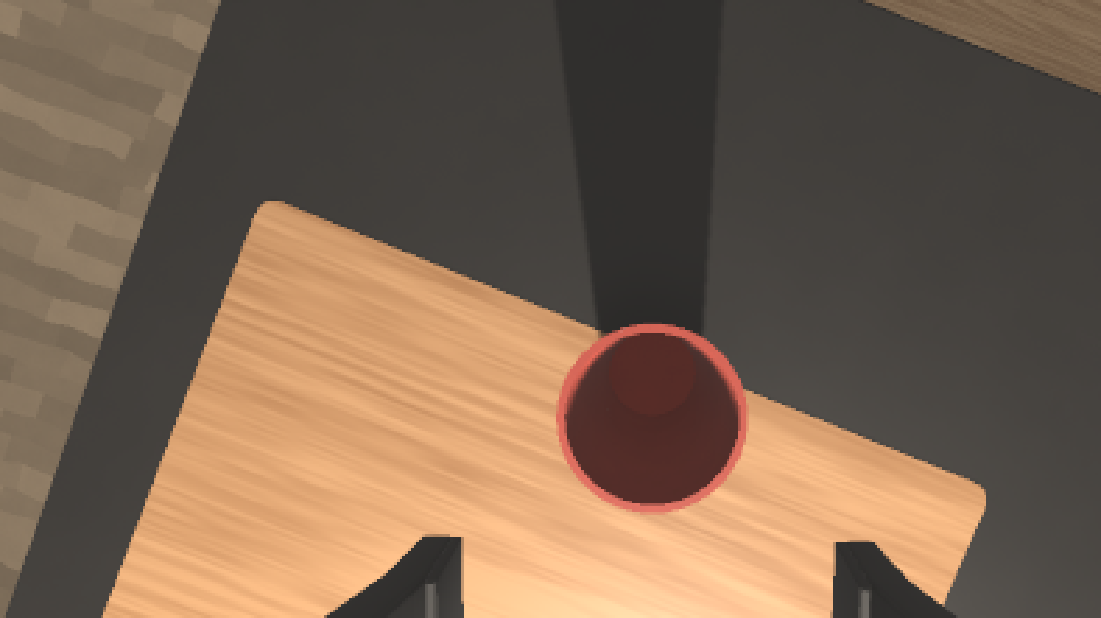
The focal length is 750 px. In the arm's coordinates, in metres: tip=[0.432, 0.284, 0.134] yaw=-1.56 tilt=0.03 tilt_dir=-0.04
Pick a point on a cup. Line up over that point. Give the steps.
Cup: pixel (652, 418)
Going straight down, the gripper lands at: (650, 393)
Offset right in the picture ~ 0.001 m
Offset up in the picture ~ -0.011 m
Picture right, in the arm's axes = (cos(yaw), sin(yaw)) = (cos(-1.56), sin(-1.56)) = (0.011, -1.000)
Picture up, in the arm's axes = (-sin(yaw), cos(yaw)) = (1.000, 0.011)
Move = offset right * picture right + offset up * picture up = 0.001 * (0.011, -1.000) + (-0.011) * (1.000, 0.011) = (-0.011, -0.001) m
New position = tip + move = (0.432, 0.284) + (-0.011, -0.001) = (0.421, 0.283) m
Distance to move = sqrt((-0.011)**2 + (-0.001)**2) = 0.011 m
Already lined up (within 0.02 m)? 0.011 < 0.02, so yes
